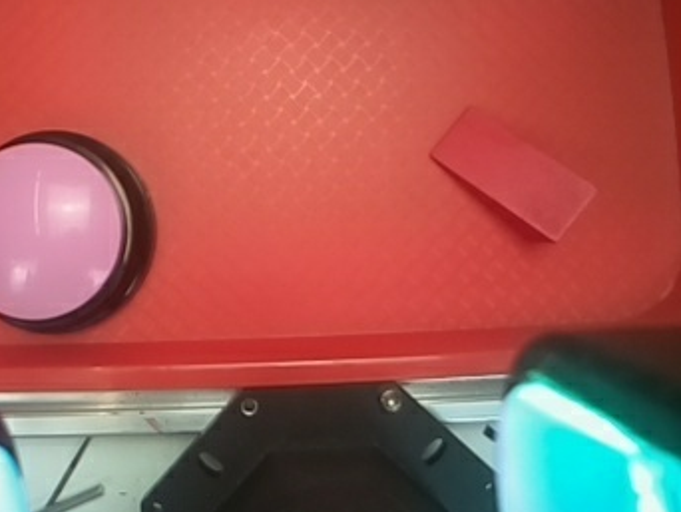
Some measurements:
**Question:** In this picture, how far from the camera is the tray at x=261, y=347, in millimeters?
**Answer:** It's about 327 mm away.

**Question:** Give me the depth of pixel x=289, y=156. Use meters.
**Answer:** Somewhere near 0.335 m.

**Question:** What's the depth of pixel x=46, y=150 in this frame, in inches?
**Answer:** I'd estimate 11.2 in.

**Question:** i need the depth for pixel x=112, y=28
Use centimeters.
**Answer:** Approximately 32.5 cm.

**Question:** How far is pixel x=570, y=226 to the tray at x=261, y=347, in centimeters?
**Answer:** Estimated: 17.0 cm.

